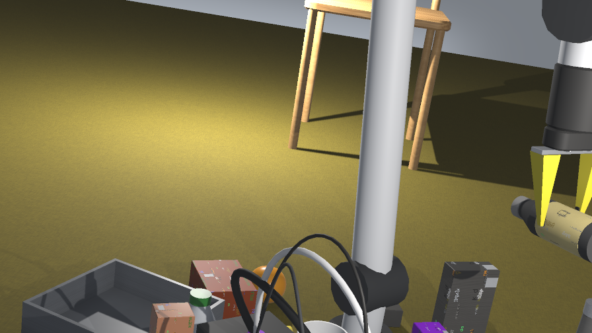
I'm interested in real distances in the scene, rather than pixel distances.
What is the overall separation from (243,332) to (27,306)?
1.192 ft

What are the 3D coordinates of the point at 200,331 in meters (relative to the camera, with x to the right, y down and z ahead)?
(-0.128, 0.221, 1.038)

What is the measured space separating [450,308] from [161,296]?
0.488 metres

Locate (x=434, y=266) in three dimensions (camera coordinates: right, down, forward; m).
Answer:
(0.301, 0.218, 1.684)

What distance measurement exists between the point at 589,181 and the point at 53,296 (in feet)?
2.688

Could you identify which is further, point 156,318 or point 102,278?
point 102,278

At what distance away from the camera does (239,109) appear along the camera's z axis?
9.245ft

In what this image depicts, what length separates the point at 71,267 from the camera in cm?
142.8

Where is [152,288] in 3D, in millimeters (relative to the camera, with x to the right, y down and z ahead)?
(-246, 210, 1333)

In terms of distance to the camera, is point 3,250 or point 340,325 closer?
point 340,325

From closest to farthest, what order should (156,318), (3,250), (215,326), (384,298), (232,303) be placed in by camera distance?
(156,318), (215,326), (384,298), (232,303), (3,250)

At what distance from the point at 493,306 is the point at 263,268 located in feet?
1.573

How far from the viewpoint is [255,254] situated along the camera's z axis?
1.604 meters

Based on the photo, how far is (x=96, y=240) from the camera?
155.5 cm

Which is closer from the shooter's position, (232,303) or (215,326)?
(215,326)

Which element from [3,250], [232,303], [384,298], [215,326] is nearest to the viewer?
[215,326]

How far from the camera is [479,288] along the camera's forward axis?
1.283 meters

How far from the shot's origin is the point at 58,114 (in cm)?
239.7

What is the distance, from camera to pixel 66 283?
49.34 inches

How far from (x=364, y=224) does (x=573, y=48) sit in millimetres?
440

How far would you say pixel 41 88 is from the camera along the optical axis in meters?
2.686

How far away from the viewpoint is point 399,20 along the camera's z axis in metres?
1.150

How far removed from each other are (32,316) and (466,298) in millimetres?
690
